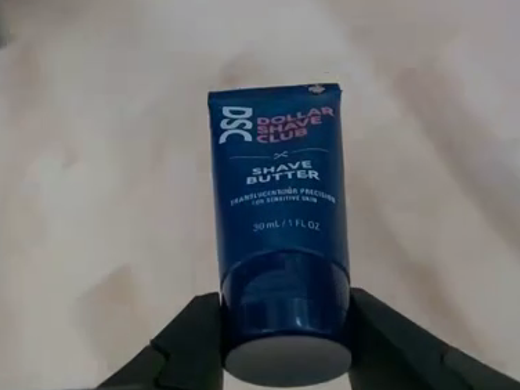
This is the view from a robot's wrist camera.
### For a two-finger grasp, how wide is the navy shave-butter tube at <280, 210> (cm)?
3.1 centimetres

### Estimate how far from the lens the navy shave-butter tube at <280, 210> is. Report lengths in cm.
10.7 centimetres

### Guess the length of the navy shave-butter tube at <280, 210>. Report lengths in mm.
79 millimetres

